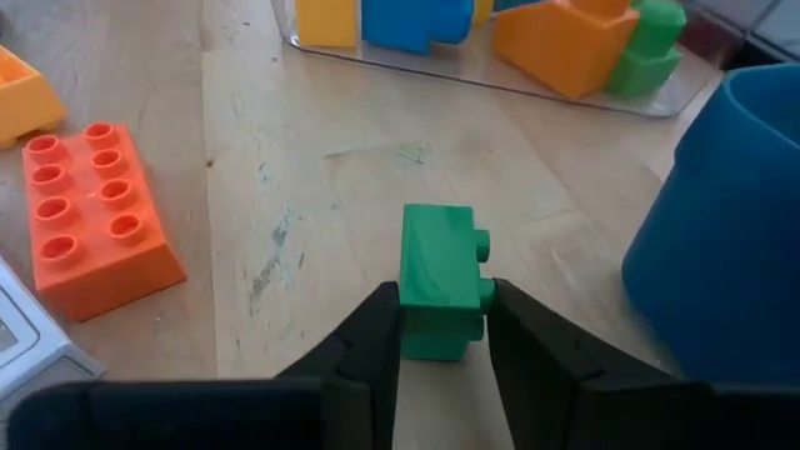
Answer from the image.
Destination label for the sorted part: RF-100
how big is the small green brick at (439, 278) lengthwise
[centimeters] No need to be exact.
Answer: ~4 centimetres
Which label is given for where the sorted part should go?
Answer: RF-100
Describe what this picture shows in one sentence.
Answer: A black gripper holds a green toy brick over a worn wooden surface, with other colourful toy bricks, a clear tray and a blue container around it.
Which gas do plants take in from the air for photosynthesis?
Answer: Carbon dioxide
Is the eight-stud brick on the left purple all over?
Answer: No, it's orange-red.
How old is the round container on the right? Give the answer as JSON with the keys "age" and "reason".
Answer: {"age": null, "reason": "The photo can't show how old the container is."}
